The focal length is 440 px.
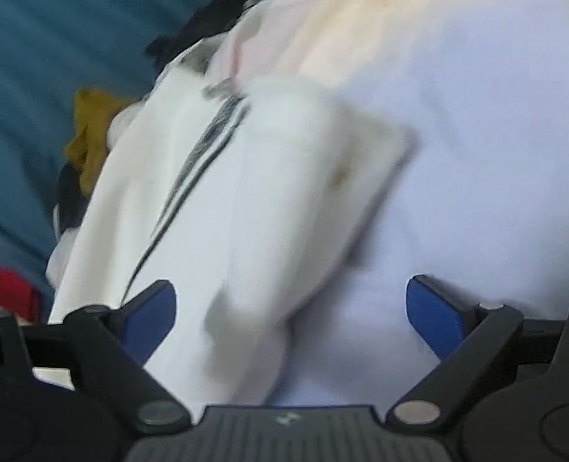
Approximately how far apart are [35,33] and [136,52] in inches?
14.65

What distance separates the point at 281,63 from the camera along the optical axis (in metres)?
0.29

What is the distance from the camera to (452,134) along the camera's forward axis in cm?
15.6

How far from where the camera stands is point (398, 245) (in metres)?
0.14

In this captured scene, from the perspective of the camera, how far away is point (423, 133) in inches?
6.63

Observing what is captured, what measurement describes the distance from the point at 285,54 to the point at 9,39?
137.5cm

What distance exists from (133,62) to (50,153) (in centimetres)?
41.9

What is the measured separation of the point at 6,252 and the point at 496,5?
1.61 meters

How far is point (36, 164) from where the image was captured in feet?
4.30

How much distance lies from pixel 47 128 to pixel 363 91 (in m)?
1.40

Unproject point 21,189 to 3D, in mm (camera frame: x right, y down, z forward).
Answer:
(-902, -121, 1312)

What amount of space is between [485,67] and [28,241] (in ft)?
5.11

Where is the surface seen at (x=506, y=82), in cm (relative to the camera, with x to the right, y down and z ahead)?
(8.2, -5.3, 14.1)

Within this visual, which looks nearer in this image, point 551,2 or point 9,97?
point 551,2

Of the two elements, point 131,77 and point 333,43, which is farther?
point 131,77

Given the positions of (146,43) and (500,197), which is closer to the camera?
(500,197)

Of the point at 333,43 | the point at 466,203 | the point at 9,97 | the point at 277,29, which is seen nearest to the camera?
the point at 466,203

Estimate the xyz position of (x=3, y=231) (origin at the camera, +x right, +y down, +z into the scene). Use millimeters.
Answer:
(-987, 24, 1320)

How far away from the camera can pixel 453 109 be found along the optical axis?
0.16 metres

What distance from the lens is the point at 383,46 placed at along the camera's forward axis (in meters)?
0.21

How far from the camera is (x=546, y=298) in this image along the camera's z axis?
0.354ft

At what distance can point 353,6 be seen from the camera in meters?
0.24

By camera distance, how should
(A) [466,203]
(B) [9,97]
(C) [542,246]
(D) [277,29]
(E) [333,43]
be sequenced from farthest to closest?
1. (B) [9,97]
2. (D) [277,29]
3. (E) [333,43]
4. (A) [466,203]
5. (C) [542,246]
